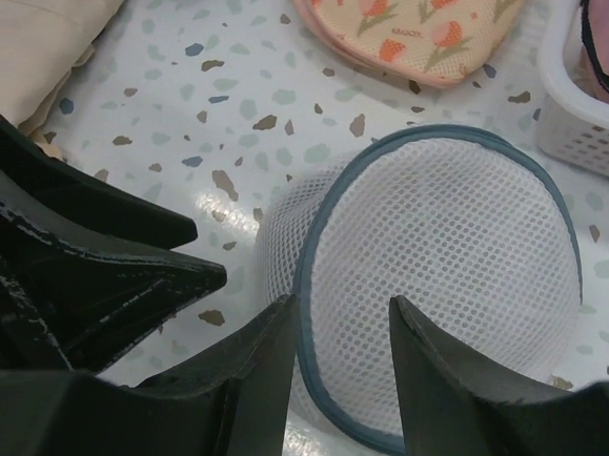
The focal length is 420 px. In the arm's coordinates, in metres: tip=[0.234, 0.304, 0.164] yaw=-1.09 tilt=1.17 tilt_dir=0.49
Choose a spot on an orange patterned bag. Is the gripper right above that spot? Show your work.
Orange patterned bag: pixel (431, 40)
Where the gripper would land: (344, 319)
Offset right in the image: about 0.064 m
Offset up in the image: about 0.216 m
Image right, in the arm's axes = (cos(yaw), sin(yaw)) = (cos(-1.09), sin(-1.09)) = (0.462, -0.887)
Image up, in the arm's axes = (-sin(yaw), cos(yaw)) = (0.887, 0.462)
Move = offset right * image right + offset up * image up = 0.064 * (0.462, -0.887) + 0.216 * (0.887, 0.462) = (0.221, 0.043) m
Target = tip + move = (0.234, 0.304) + (0.221, 0.043) = (0.455, 0.347) m
Length of the move = sqrt(0.221^2 + 0.043^2) = 0.225 m
Lined up (within 0.02 m)? 0.225 >= 0.02, so no
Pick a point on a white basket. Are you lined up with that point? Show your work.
White basket: pixel (594, 135)
Where the gripper would land: (344, 319)
Offset right in the image: about 0.154 m
Offset up in the image: about 0.118 m
Image right, in the arm's axes = (cos(yaw), sin(yaw)) = (cos(-1.09), sin(-1.09)) = (0.462, -0.887)
Image up, in the arm's axes = (-sin(yaw), cos(yaw)) = (0.887, 0.462)
Move = offset right * image right + offset up * image up = 0.154 * (0.462, -0.887) + 0.118 * (0.887, 0.462) = (0.176, -0.082) m
Target = tip + move = (0.234, 0.304) + (0.176, -0.082) = (0.410, 0.222) m
Length of the move = sqrt(0.176^2 + (-0.082)^2) = 0.194 m
Lined up (within 0.02 m)? 0.194 >= 0.02, so no
